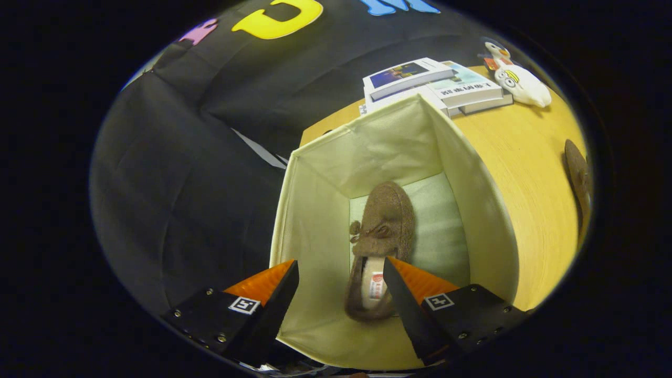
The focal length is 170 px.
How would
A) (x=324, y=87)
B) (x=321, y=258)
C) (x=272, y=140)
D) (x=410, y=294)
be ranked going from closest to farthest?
(x=410, y=294) → (x=321, y=258) → (x=324, y=87) → (x=272, y=140)

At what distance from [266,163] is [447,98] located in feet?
2.85

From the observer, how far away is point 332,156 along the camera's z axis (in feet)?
0.77

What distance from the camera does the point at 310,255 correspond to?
203 mm

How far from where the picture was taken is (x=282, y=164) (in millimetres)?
965

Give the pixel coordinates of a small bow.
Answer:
[382, 231]

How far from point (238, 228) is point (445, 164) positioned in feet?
2.48

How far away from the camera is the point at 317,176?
0.844ft

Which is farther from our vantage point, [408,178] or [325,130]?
[325,130]

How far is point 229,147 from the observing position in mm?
674

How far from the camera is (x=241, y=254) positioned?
601mm

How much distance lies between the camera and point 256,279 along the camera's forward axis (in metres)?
0.10

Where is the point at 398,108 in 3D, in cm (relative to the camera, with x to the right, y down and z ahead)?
(6.4, -11.1, 16.2)

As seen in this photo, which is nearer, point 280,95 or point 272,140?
point 280,95

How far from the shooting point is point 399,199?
9.53 inches

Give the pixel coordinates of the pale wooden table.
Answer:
[530,200]

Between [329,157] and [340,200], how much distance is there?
0.10 metres

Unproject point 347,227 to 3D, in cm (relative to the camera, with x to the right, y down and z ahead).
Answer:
(1.2, 6.5, 30.3)

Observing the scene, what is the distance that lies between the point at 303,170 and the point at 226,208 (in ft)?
1.91

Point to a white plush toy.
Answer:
[522, 84]

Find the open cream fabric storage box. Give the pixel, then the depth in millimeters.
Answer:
[315, 220], 232 millimeters
